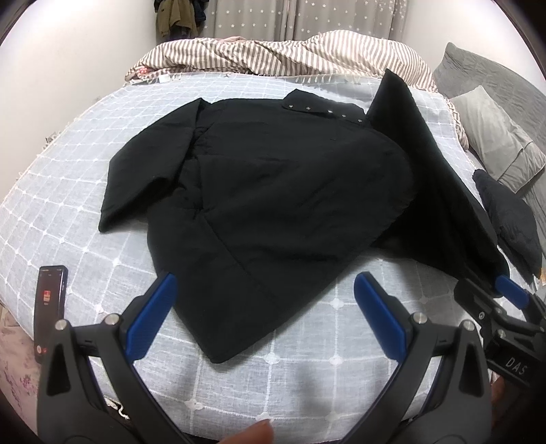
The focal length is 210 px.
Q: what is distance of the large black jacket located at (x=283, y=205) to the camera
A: 9.5 inches
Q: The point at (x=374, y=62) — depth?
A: 26.1 inches
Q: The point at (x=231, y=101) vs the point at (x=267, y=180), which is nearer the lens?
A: The point at (x=267, y=180)
